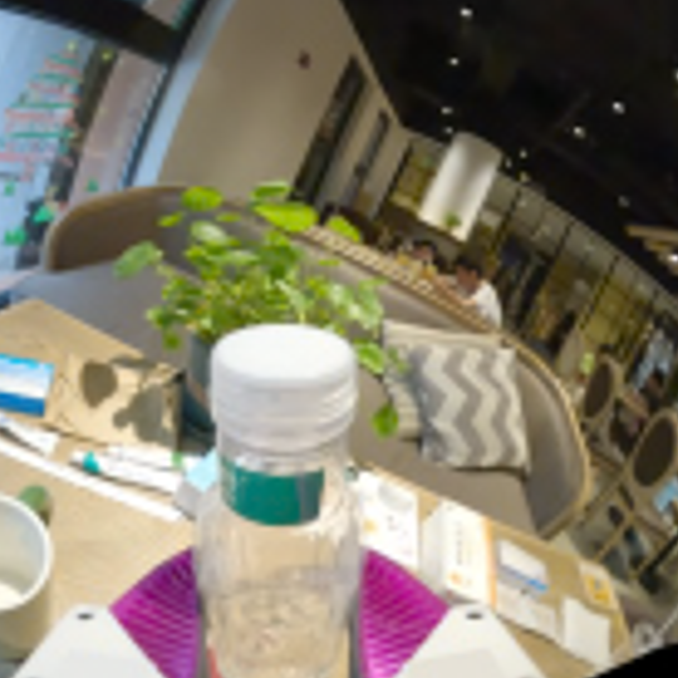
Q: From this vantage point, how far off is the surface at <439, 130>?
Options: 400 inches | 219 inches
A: 219 inches
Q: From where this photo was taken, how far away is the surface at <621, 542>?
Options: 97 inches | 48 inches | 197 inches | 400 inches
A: 97 inches
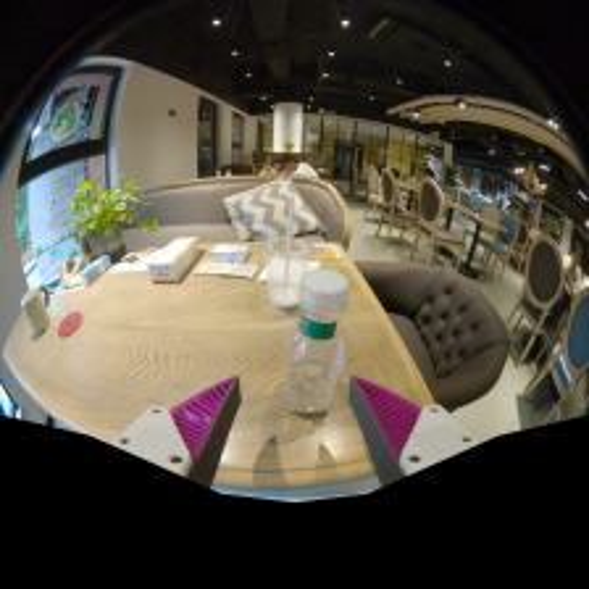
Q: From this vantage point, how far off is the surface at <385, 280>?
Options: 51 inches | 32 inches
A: 32 inches
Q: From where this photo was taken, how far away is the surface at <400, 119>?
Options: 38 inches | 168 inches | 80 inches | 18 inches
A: 168 inches
